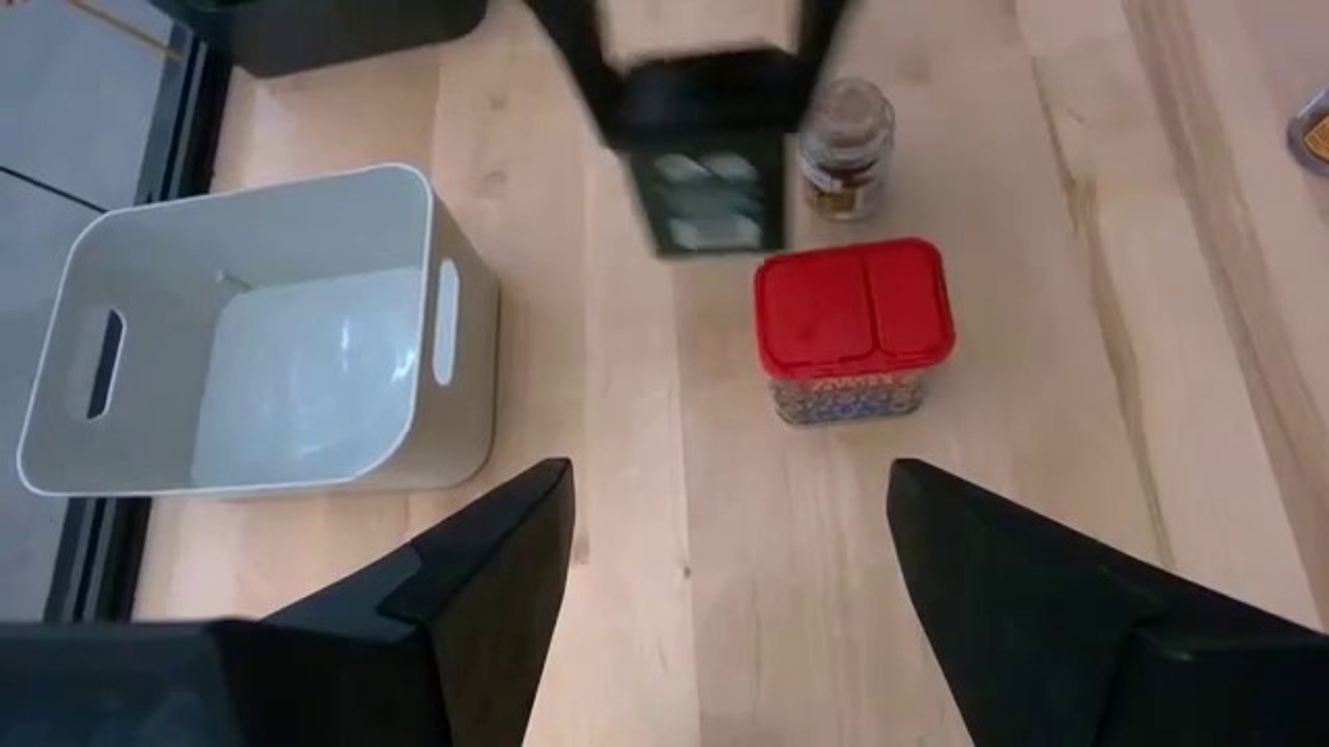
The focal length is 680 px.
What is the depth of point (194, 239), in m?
0.339
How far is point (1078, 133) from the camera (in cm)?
31.6
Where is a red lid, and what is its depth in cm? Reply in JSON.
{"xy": [852, 308], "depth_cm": 23.1}
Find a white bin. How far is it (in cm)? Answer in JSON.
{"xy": [248, 341], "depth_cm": 38.0}
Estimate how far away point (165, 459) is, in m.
0.349
